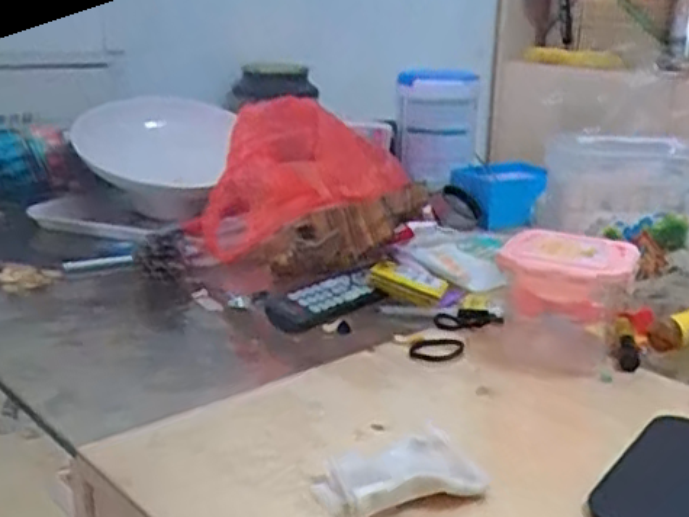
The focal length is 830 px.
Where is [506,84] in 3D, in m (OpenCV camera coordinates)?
(0.388, -0.414, 1.968)

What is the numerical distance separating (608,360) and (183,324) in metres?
0.41

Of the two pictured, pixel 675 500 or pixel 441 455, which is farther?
pixel 441 455

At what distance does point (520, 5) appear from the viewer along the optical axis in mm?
1873

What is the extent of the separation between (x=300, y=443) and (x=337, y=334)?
0.674ft

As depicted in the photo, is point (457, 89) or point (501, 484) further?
point (457, 89)

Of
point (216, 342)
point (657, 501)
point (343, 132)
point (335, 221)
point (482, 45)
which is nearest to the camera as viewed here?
point (657, 501)

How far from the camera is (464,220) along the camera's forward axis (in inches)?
45.40

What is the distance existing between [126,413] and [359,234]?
314 millimetres

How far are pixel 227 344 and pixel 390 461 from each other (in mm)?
258

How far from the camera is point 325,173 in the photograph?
1.01 meters

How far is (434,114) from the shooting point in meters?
1.24

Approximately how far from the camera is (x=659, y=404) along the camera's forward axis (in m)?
0.65

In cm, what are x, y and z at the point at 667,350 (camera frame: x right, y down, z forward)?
(29.7, 8.5, 74.8)

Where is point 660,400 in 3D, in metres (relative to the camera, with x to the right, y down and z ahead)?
(0.256, 0.114, 0.660)

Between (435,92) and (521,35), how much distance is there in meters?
0.80

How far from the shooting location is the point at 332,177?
1.02 metres

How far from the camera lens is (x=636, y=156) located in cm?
81.6

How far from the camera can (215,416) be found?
62.1 cm

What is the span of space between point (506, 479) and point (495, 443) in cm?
5.1

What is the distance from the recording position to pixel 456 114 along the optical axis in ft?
4.14

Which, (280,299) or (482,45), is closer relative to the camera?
(280,299)

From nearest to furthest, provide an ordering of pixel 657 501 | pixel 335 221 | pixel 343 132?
pixel 657 501, pixel 335 221, pixel 343 132
